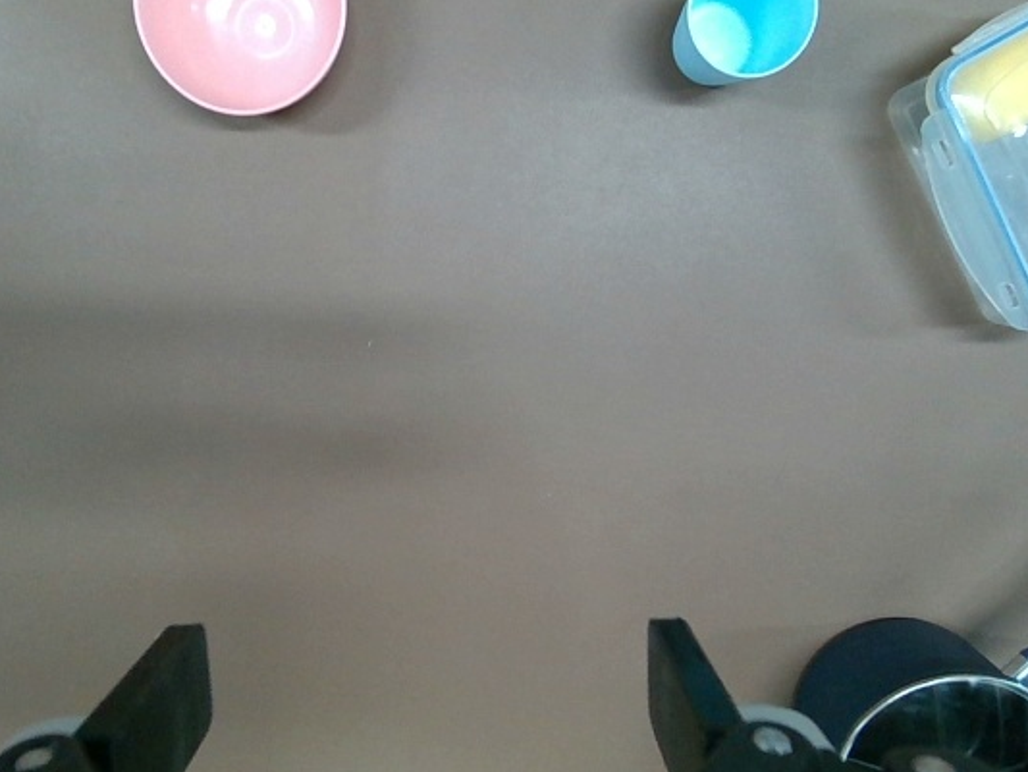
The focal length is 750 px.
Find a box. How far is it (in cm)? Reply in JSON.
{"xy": [1015, 182], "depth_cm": 45.9}
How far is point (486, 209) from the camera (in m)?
0.53
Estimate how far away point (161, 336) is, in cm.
55.1
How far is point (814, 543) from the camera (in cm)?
57.1
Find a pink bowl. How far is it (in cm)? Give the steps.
Pixel: (240, 0)
Edge pixels: (134, 3), (346, 3)
Apparent size = 346 - 134 = 212 px
Physical size: about 13.2 cm
Depth = focal length * physical size / apparent size = 750 * 13.2 / 212 = 46.7 cm
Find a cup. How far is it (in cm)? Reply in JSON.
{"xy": [747, 12], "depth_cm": 49.0}
